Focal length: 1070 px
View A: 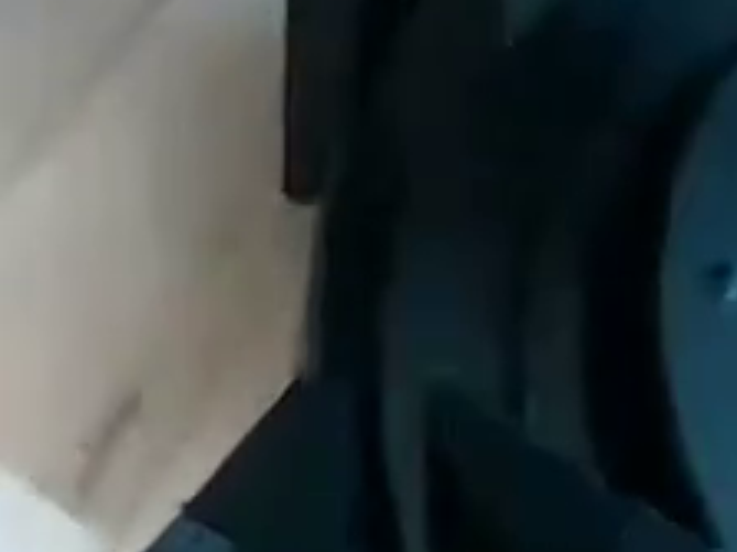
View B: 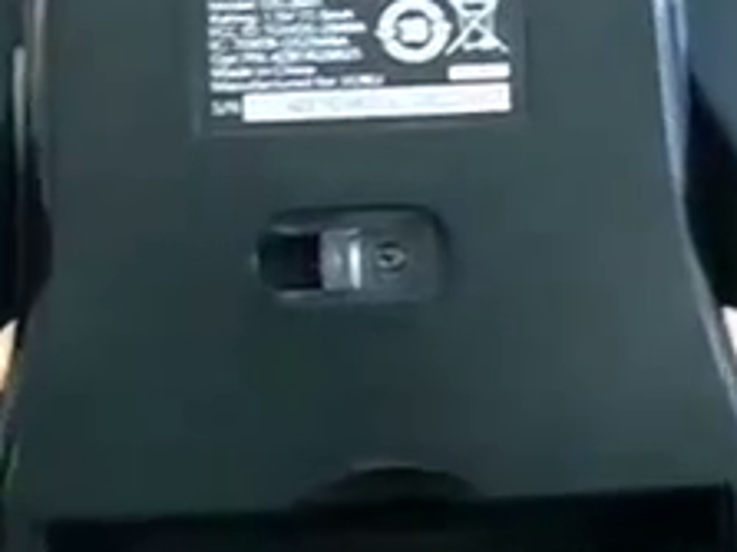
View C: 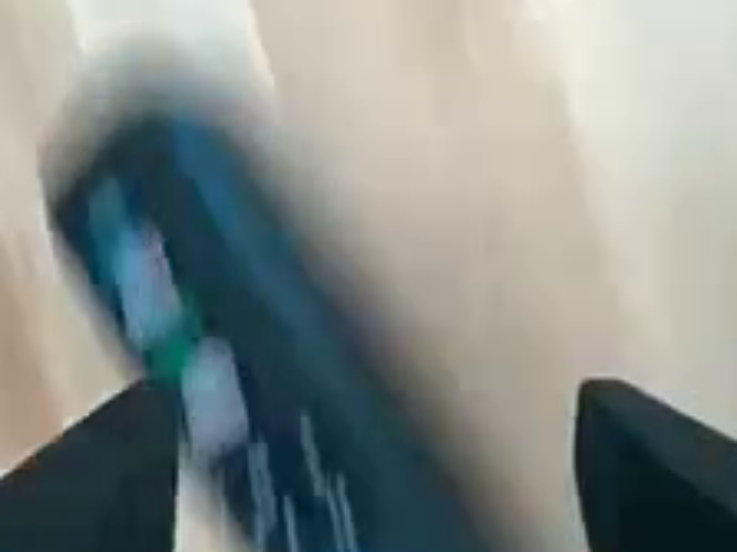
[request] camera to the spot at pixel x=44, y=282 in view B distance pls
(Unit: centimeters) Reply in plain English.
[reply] 7.9 centimeters, roughly.
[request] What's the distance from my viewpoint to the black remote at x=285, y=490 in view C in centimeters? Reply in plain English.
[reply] Its depth is about 17.7 centimeters.
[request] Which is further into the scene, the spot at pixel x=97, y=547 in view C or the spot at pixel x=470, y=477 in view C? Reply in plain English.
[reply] The spot at pixel x=470, y=477 in view C.
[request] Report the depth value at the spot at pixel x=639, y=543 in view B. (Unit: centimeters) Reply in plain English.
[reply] About 8.0 centimeters.
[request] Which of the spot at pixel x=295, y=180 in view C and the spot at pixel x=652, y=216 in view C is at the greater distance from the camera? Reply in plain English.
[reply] Farther: the spot at pixel x=295, y=180 in view C
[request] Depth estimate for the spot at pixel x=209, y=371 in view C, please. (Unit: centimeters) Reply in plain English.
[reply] Its depth is about 18.1 centimeters.
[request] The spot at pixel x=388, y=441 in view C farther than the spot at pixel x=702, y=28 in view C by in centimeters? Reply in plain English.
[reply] Approximately 4.3 centimeters.
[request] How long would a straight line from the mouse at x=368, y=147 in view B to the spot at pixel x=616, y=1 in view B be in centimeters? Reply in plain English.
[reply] Roughly 2.3 centimeters.
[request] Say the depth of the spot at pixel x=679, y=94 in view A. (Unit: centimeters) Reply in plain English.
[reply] Somewhere near 13.6 centimeters.
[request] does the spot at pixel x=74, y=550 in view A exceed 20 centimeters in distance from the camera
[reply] No.
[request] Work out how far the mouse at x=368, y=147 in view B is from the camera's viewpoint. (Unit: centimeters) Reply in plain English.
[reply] I'd estimate 8.1 centimeters.
